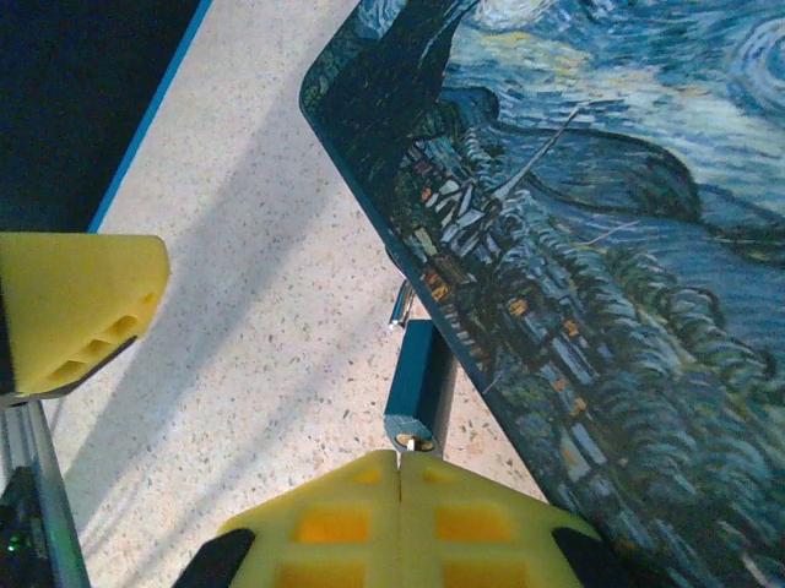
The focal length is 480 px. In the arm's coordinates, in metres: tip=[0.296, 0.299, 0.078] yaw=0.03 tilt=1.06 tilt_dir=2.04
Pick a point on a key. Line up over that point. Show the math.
Key: pixel (410, 436)
Going straight down, the gripper lands at: (401, 477)
Error right in the picture: about -0.001 m
Error up in the picture: about 0.008 m
Picture right, in the arm's axes = (cos(yaw), sin(yaw)) = (cos(0.03), sin(0.03)) = (1.000, 0.030)
Picture up, in the arm's axes = (-sin(yaw), cos(yaw)) = (-0.030, 1.000)
Move = error right * picture right + error up * picture up = -0.001 * (1.000, 0.030) + 0.008 * (-0.030, 1.000) = (-0.001, 0.008) m
Goal = tip + move = (0.296, 0.299) + (-0.001, 0.008) = (0.295, 0.307) m
Distance to move = sqrt((-0.001)^2 + 0.008^2) = 0.008 m
Lined up already (within 0.02 m)? 0.008 < 0.02, so yes
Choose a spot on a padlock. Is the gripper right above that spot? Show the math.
Padlock: pixel (416, 379)
Going straight down, the gripper lands at: (401, 477)
Error right in the picture: about 0.004 m
Error up in the picture: about 0.019 m
Picture right, in the arm's axes = (cos(yaw), sin(yaw)) = (cos(0.03), sin(0.03)) = (1.000, 0.030)
Picture up, in the arm's axes = (-sin(yaw), cos(yaw)) = (-0.030, 1.000)
Move = error right * picture right + error up * picture up = 0.004 * (1.000, 0.030) + 0.019 * (-0.030, 1.000) = (0.003, 0.019) m
Goal = tip + move = (0.296, 0.299) + (0.003, 0.019) = (0.299, 0.318) m
Distance to move = sqrt(0.003^2 + 0.019^2) = 0.019 m
Lined up (within 0.02 m)? 0.019 < 0.02, so yes
